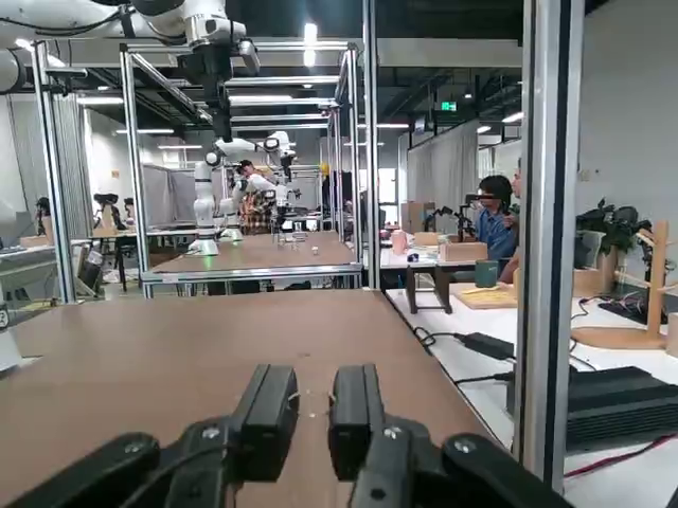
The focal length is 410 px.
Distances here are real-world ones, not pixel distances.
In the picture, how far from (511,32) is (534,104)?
19.404 ft

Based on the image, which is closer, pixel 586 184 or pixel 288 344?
pixel 288 344

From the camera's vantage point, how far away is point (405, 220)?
6.062m

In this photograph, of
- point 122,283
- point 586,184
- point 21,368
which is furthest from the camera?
point 122,283

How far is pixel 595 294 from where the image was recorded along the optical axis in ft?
4.795

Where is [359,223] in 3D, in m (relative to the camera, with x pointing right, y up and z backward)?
(0.103, 0.205, -2.437)

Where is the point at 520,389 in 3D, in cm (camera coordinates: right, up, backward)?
(19.9, -14.7, -45.5)

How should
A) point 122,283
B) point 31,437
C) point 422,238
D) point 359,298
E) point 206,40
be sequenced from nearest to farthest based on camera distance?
point 31,437 → point 206,40 → point 359,298 → point 422,238 → point 122,283

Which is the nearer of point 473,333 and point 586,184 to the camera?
point 473,333

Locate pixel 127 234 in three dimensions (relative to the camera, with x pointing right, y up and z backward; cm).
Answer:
(-292.7, 32.6, -555.9)

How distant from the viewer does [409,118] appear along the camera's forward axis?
21.278 ft

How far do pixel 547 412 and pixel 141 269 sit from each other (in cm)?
248.1

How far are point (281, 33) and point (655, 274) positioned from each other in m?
4.595

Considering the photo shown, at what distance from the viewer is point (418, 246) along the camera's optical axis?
296.8cm

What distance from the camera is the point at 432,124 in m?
6.440

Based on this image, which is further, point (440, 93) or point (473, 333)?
point (440, 93)

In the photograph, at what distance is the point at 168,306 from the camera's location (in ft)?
4.881

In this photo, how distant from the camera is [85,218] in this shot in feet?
18.541

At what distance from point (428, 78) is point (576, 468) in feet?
21.580

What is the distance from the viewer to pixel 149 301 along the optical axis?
5.252ft

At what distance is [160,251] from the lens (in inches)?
174.31

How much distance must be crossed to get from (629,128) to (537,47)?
4.870 meters

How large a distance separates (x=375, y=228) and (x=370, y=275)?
19.7 cm
